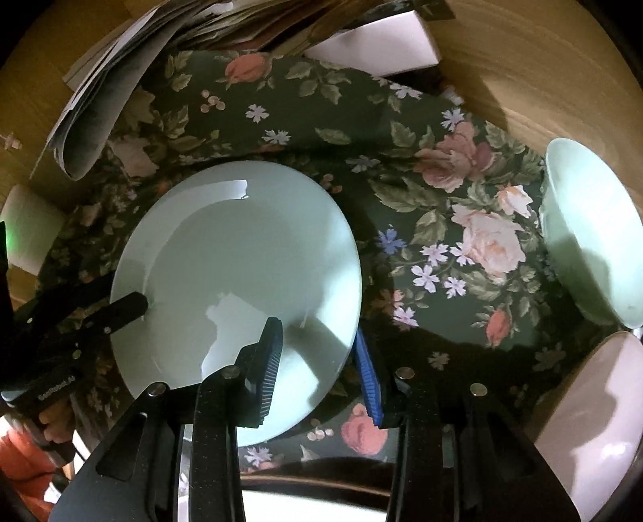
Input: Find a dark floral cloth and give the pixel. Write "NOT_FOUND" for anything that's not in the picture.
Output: [361, 120]
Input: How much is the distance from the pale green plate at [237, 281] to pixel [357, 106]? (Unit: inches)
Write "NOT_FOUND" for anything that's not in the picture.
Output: 4.6 in
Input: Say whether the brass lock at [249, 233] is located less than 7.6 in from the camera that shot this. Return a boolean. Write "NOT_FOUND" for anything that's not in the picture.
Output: NOT_FOUND
